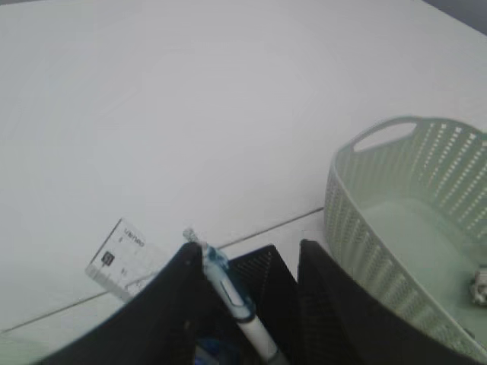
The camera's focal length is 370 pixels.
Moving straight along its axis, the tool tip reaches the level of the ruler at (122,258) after 4.4 centimeters.
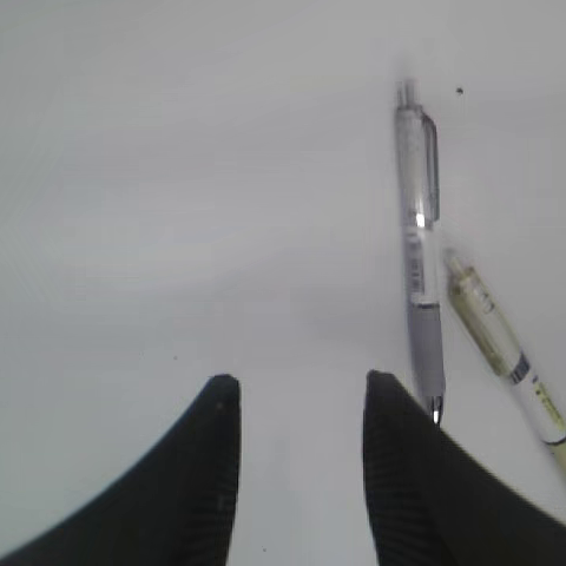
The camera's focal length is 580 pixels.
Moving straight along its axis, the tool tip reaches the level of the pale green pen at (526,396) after 11.1 centimeters.
